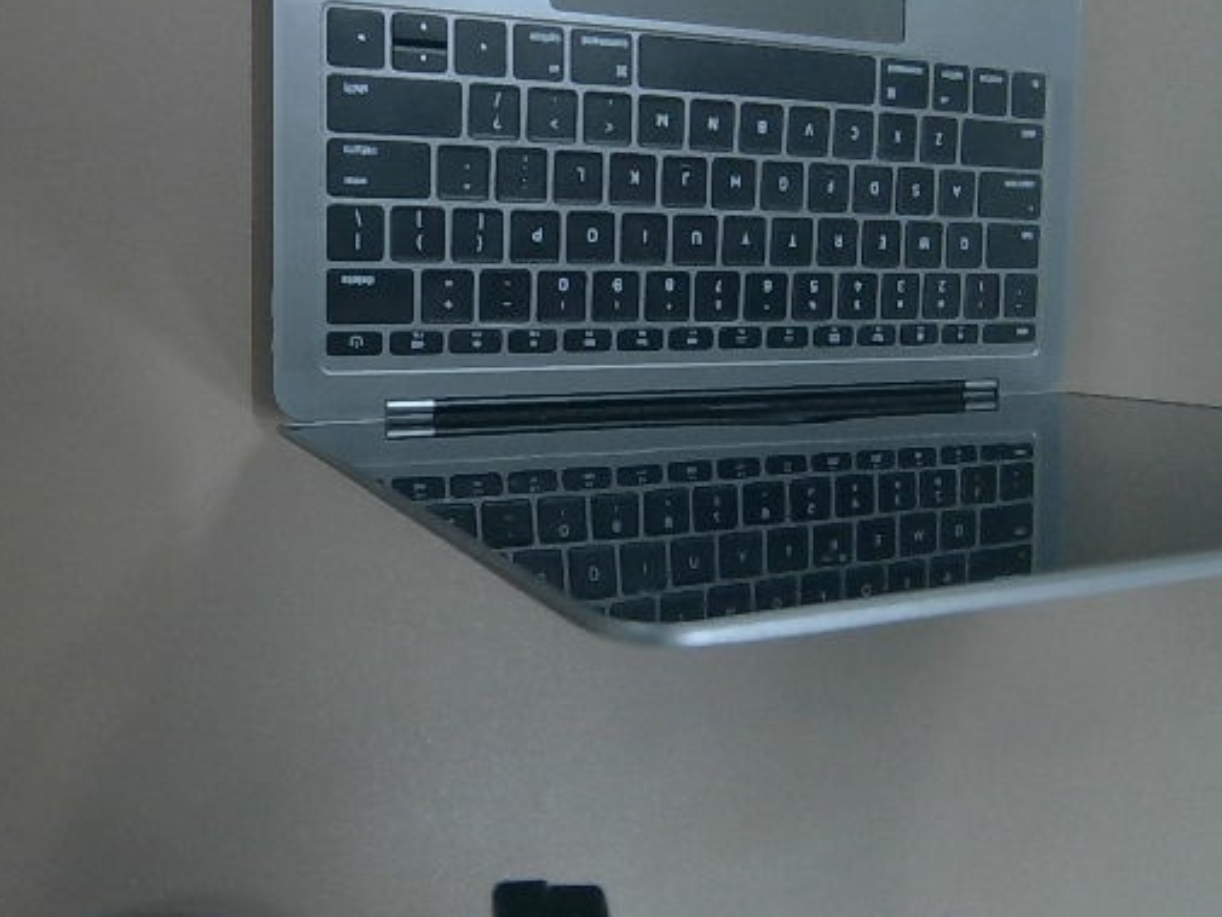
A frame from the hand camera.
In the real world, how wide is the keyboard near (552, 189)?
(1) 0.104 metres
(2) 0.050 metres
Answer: (1)
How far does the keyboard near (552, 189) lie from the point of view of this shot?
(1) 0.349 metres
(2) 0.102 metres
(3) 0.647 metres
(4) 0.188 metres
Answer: (1)
